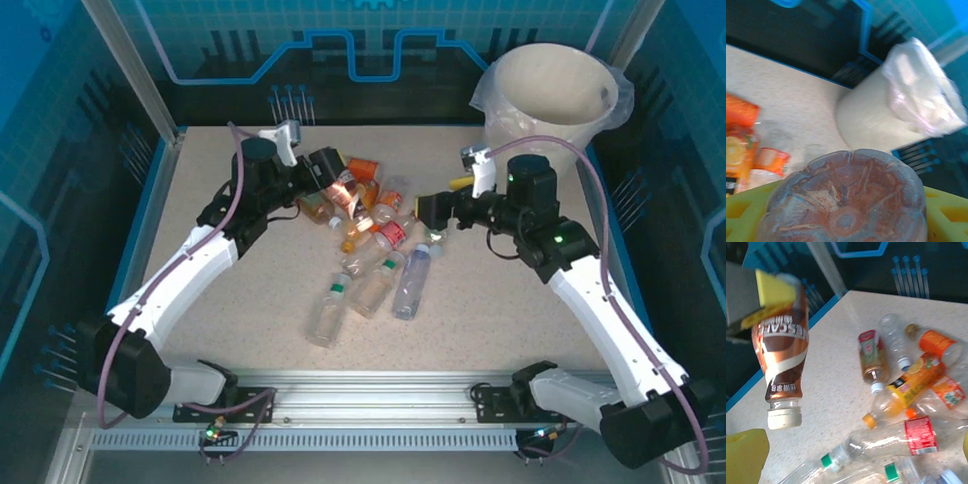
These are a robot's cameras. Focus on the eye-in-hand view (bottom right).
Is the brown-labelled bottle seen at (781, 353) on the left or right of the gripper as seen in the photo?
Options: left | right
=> left
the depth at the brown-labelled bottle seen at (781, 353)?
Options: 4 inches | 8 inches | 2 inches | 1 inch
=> 8 inches
